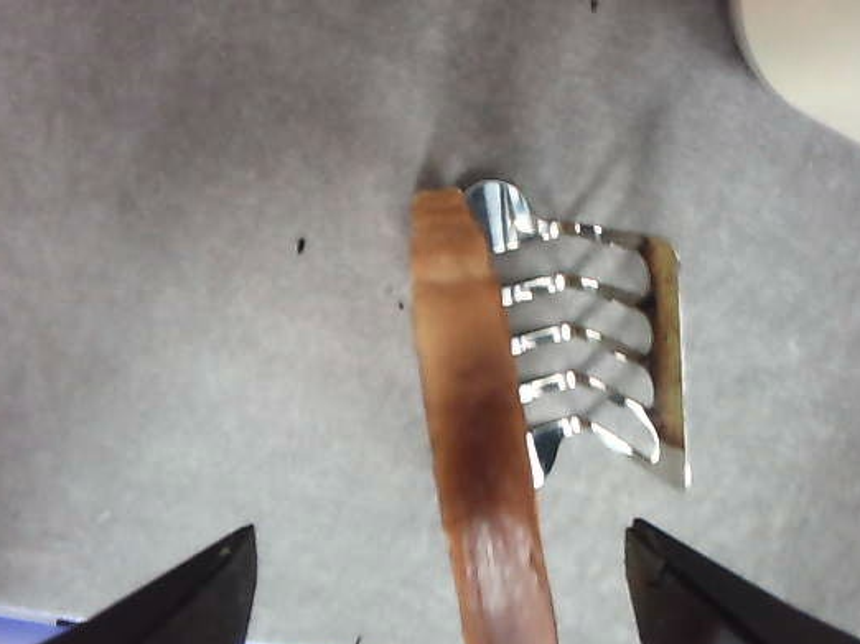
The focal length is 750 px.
Ignoring sideways offset, the rack @ (666, 350) is ahead of the fingertips along the gripper's pointing direction by 4.9 in.
The bread @ (480, 443) sits 0.9 in from the gripper's fingertips.
I need to move sideways to line up with the rack @ (666, 350), and the move is 2.8 in right.
